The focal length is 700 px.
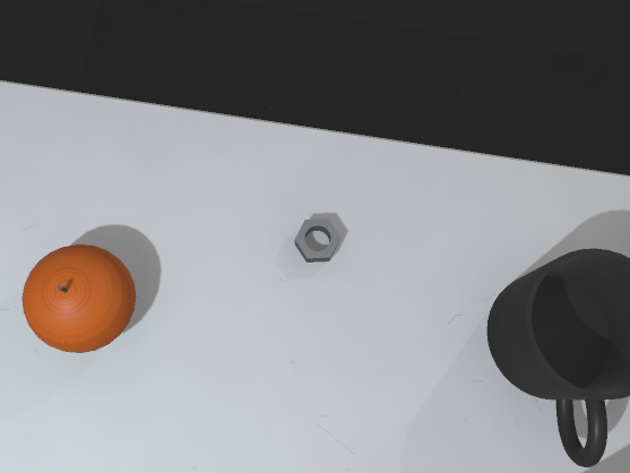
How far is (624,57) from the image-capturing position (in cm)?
135.6

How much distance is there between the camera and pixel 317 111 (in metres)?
1.303

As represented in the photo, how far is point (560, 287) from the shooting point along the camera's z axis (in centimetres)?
45.8

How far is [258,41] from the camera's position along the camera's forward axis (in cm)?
133.0

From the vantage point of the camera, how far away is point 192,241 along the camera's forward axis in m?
0.459

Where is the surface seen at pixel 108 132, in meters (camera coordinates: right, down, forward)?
(-0.140, -0.070, 0.473)

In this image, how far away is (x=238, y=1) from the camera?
1.348 metres

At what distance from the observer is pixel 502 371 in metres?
0.444

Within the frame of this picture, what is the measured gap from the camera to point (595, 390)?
1.364ft

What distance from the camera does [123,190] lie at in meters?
0.465
